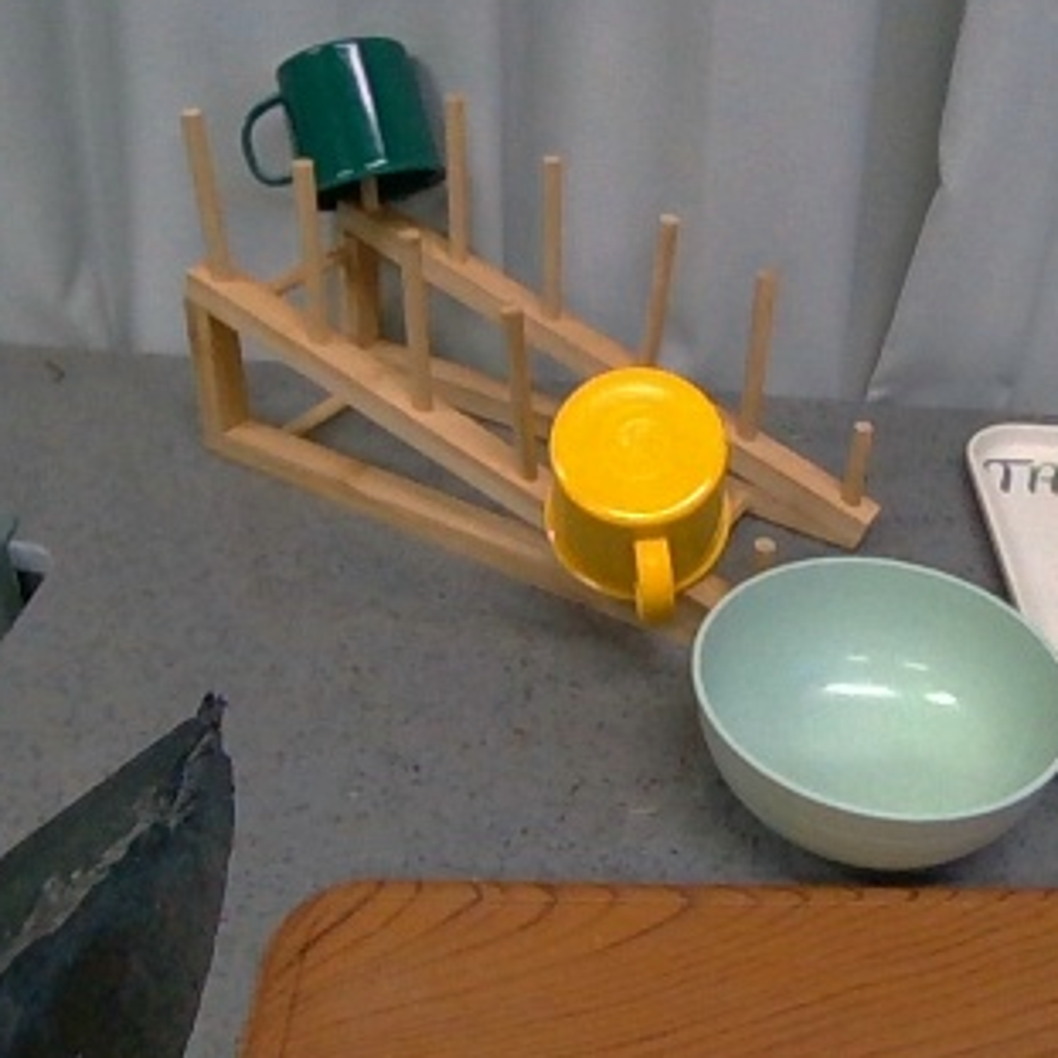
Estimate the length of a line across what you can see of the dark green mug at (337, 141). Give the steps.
Actual span: about 7.1 cm
Edge pixels: (312, 49), (352, 193)
Span in the image = sqrt((352 - 312)^2 + (193 - 49)^2) = 149 px
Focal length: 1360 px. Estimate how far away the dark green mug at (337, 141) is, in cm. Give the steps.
Distance = focal length * actual span / span in the image = 1360 * 7.1 / 149 = 64.8 cm
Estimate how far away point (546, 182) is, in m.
0.66
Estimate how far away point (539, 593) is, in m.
0.61
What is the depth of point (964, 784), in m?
0.51
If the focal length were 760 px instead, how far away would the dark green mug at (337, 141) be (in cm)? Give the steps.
Distance = focal length * actual span / span in the image = 760 * 7.1 / 149 = 36.2 cm
